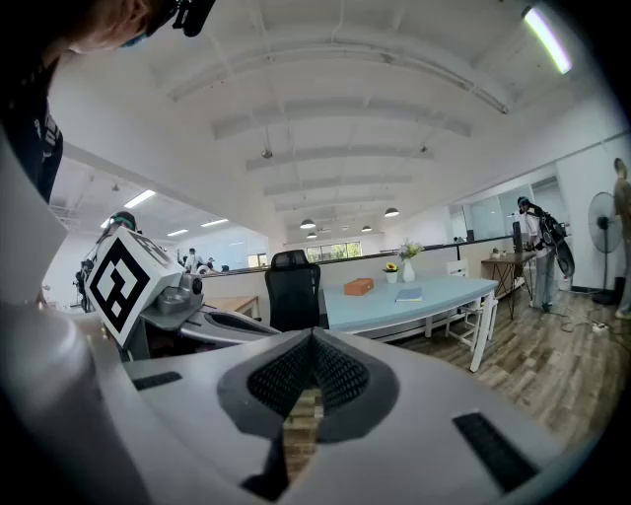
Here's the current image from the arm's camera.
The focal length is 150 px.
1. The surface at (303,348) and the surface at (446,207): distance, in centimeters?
564.9 cm
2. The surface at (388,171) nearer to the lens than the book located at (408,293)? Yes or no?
No
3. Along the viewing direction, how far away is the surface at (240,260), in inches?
214.6 in
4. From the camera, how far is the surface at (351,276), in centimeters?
143.3 cm
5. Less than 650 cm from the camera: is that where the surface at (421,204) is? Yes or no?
Yes
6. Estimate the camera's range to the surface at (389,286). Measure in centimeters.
112.9 cm
